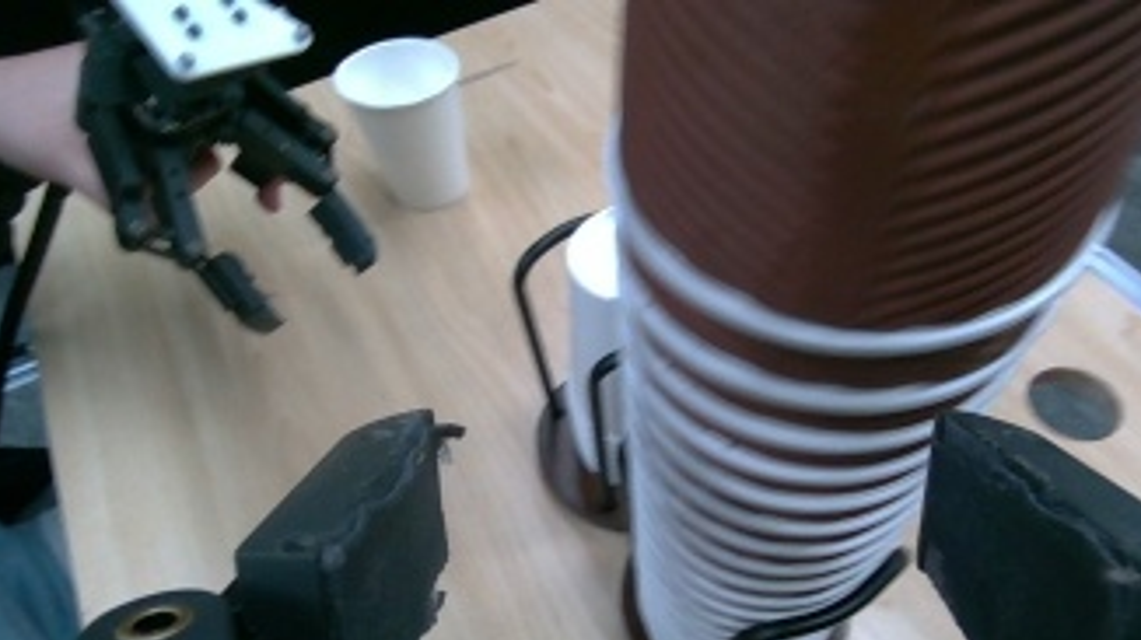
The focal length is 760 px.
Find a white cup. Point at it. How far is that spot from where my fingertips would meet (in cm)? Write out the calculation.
Where the fingertips would meet: at (681, 463), depth ~ 11.2 cm
White cup: at (397, 78), depth ~ 50.8 cm
Ahead = object depth - fingertip depth = 50.8 - 11.2 = 39.6 cm
Right of the fingertips ~ -15.9 cm
Down from the fingertips ~ -23.5 cm
Straight-line distance = sqrt(ahead**2 + right**2 + down**2) = sqrt(39.6**2 + (-15.9)**2 + (-23.5)**2) = 48.7 cm
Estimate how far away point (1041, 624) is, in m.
0.08
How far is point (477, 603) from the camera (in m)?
0.38
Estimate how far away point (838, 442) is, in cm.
16.5
